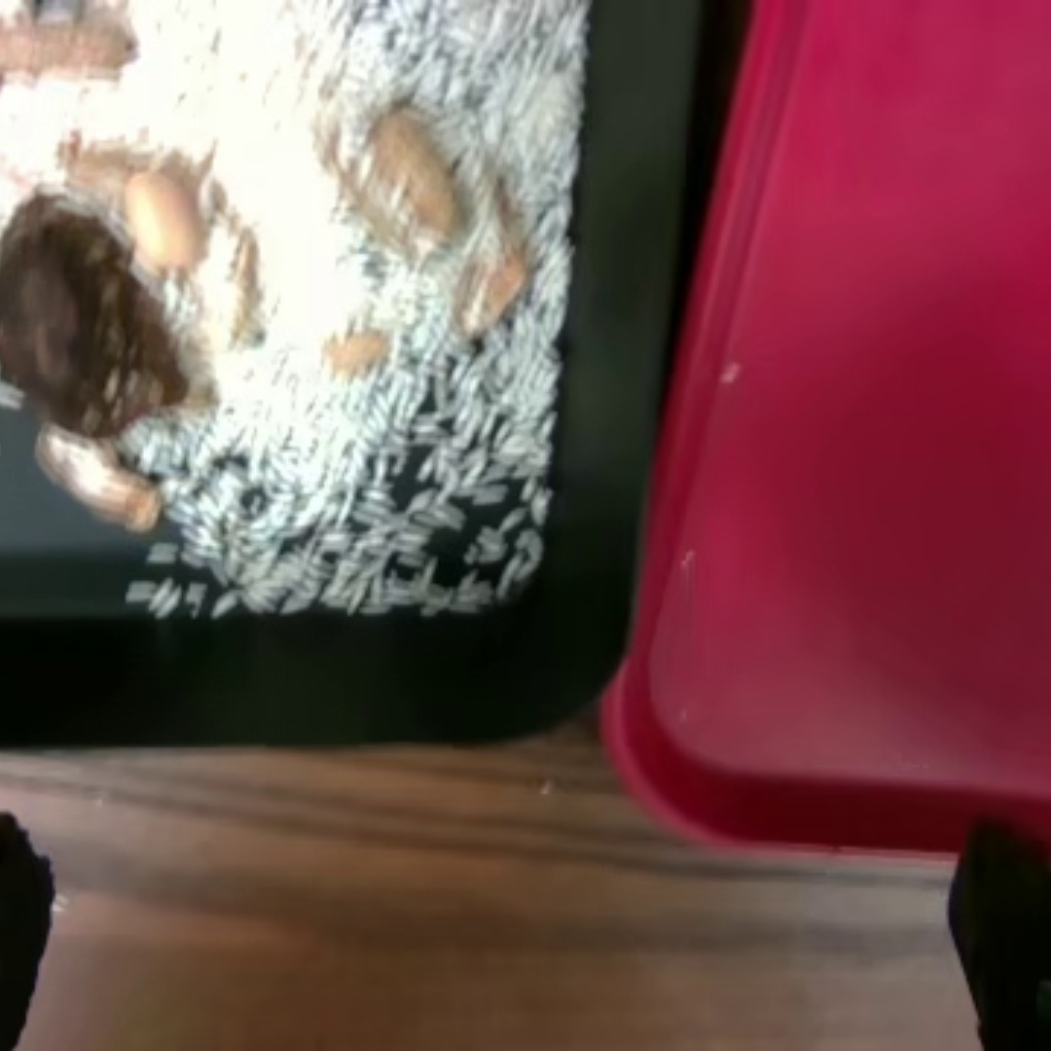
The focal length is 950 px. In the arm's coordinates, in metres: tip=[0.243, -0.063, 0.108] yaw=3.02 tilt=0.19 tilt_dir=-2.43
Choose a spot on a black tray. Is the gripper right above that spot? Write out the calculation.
Black tray: pixel (16, 672)
Where the gripper would land: (427, 517)
Gap right in the picture ≈ -0.084 m
Gap up in the picture ≈ -0.027 m
Picture right, in the arm's axes = (cos(yaw), sin(yaw)) = (cos(3.02), sin(3.02)) = (-0.993, 0.121)
Picture up, in the arm's axes = (-sin(yaw), cos(yaw)) = (-0.121, -0.993)
Move = gap right × picture right + gap up × picture up = -0.084 × (-0.993, 0.121) + (-0.027) × (-0.121, -0.993) = (0.087, 0.017) m
New position = tip + move = (0.243, -0.063) + (0.087, 0.017) = (0.330, -0.046) m
Length of the move = √(0.087² + 0.017²) = 0.089 m
Lined up (within 0.02 m)? 0.089 ≥ 0.02, so no
